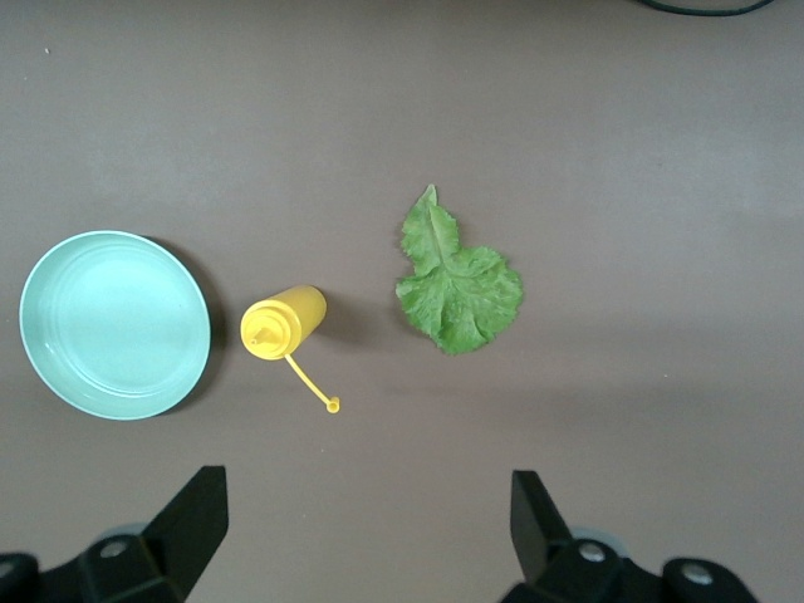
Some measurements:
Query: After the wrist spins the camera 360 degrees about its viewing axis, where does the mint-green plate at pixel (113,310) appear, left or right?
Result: Left.
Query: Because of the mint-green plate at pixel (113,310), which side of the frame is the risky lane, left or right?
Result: Left.
